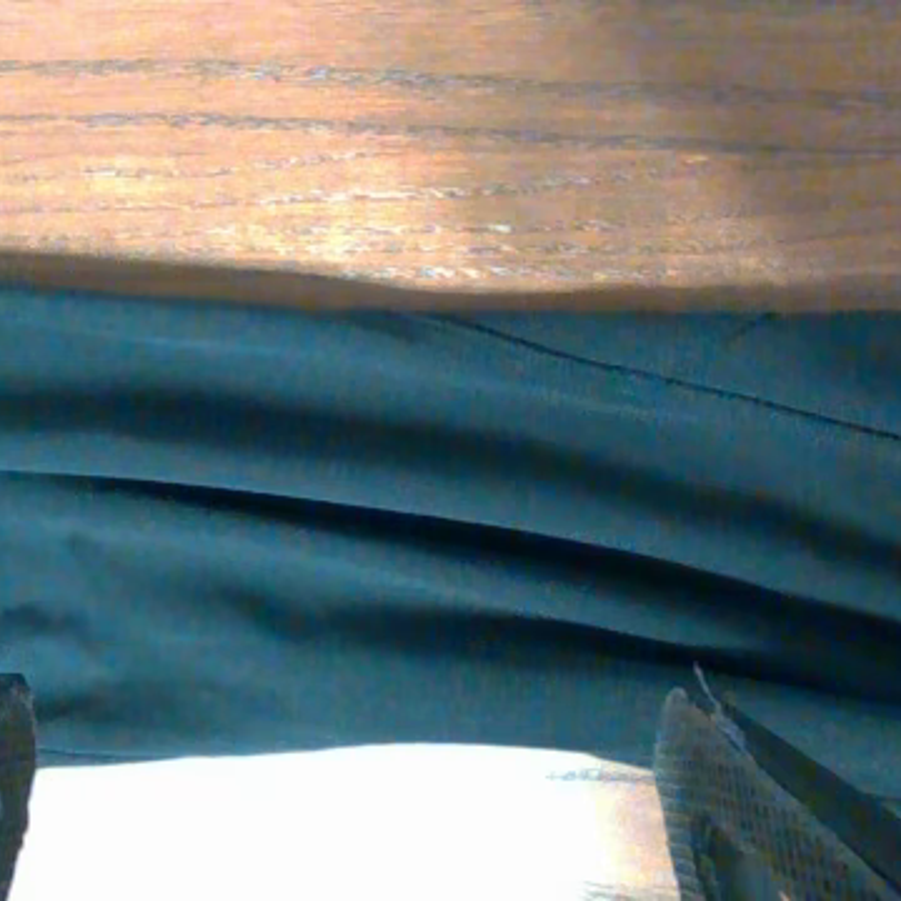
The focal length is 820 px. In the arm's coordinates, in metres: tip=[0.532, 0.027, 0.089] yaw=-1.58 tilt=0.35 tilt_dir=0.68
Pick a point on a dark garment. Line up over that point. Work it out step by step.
Dark garment: pixel (301, 529)
Spot straight below the gripper: (444, 532)
Offset right in the image ≈ -0.034 m
Offset up in the image ≈ -0.001 m
Image right, in the arm's axes = (cos(yaw), sin(yaw)) = (cos(-1.58), sin(-1.58)) = (-0.009, -1.000)
Image up, in the arm's axes = (-sin(yaw), cos(yaw)) = (1.000, -0.009)
Move = offset right × image right + offset up × image up = -0.034 × (-0.009, -1.000) + (-0.001) × (1.000, -0.009) = (-0.001, 0.034) m
New position = tip + move = (0.532, 0.027) + (-0.001, 0.034) = (0.531, 0.061) m
Length of the move = √((-0.001)² + 0.034²) = 0.034 m
Lined up before the move (within 0.02 m)? 0.034 ≥ 0.02, so no
